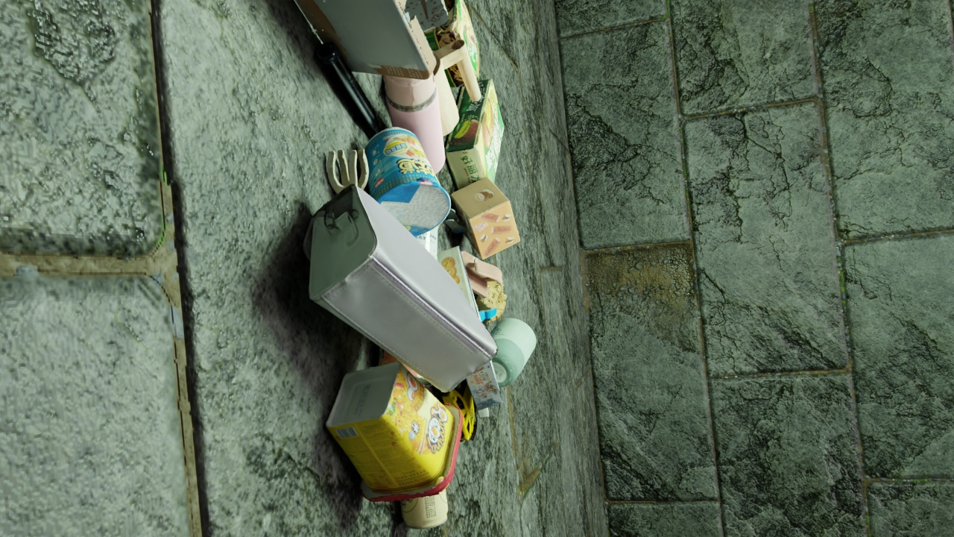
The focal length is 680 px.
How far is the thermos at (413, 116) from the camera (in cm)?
89.5
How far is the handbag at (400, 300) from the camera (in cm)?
71.7
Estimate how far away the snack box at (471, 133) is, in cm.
128.8
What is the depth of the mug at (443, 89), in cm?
98.0
